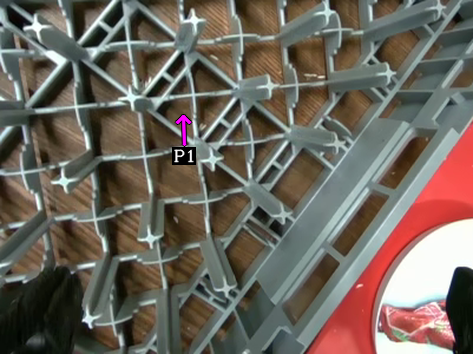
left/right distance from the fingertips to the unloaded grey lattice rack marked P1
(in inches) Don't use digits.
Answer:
Two inches left.
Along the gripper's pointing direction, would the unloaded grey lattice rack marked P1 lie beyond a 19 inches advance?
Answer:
Nope.
